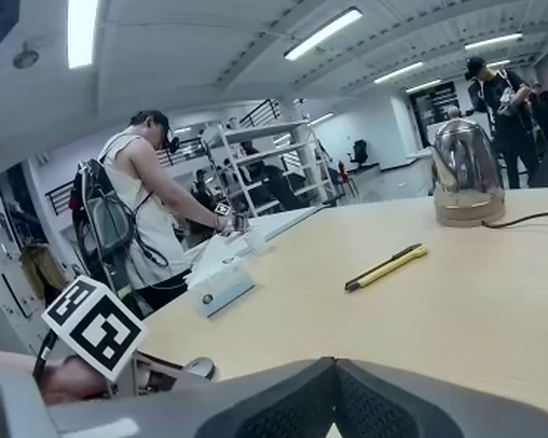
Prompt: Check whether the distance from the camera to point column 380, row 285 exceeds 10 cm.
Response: Yes

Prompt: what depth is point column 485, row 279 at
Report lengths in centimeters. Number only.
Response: 20

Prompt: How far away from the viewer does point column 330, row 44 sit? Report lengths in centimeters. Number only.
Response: 327

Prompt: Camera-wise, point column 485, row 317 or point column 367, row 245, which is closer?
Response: point column 485, row 317

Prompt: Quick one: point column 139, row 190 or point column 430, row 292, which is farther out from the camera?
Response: point column 139, row 190

